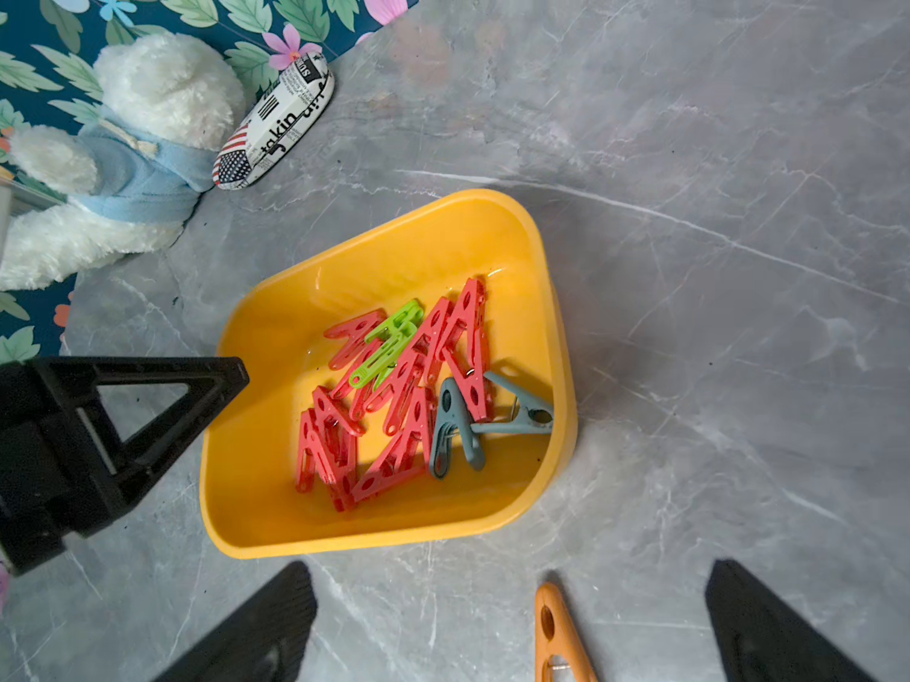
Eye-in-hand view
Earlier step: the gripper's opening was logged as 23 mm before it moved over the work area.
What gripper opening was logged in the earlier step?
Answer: 23 mm
How distant is the orange clothespin at (x=563, y=652) from the printed case at (x=273, y=131)?
Answer: They're about 46.6 centimeters apart.
What length does the printed case at (x=273, y=131) have?
Answer: About 15.9 centimeters, I think.
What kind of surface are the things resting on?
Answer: A grey marble-patterned surface
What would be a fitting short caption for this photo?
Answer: Sorting clothespins with a gripper
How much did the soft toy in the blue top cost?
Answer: The photo doesn't show what the toy cost, so I can't tell.
